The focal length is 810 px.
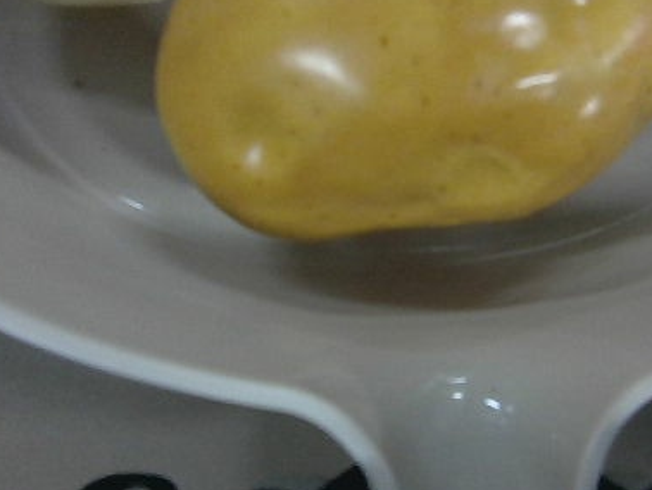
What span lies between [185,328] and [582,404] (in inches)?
2.64

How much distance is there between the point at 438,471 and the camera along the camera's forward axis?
0.113 m

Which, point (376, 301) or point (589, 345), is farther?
point (376, 301)

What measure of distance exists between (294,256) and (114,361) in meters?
0.057

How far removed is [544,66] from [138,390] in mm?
119

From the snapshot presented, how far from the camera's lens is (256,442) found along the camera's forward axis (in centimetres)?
19.1

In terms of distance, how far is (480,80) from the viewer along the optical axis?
116mm

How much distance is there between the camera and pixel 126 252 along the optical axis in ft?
0.536

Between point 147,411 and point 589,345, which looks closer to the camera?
point 589,345

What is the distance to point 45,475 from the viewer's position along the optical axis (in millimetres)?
189

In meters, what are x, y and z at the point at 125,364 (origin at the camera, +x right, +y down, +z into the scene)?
(-0.030, 0.018, 0.126)

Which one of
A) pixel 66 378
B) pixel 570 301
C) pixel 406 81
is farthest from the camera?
pixel 66 378

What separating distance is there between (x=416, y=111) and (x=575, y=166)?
2.7cm

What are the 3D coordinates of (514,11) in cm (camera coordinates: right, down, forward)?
(2.7, -3.4, 11.4)

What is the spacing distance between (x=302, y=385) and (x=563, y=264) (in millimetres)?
74

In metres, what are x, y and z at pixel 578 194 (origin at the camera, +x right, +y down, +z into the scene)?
(0.057, -0.011, 0.177)

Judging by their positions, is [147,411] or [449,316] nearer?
[449,316]

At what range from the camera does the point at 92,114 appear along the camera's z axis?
0.173 meters

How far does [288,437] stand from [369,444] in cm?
8.1

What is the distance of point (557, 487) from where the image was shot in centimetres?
10.6

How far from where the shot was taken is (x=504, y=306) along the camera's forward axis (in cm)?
16.2

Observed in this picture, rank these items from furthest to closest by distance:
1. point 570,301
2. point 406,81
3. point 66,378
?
point 66,378, point 570,301, point 406,81

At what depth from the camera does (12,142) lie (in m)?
0.168
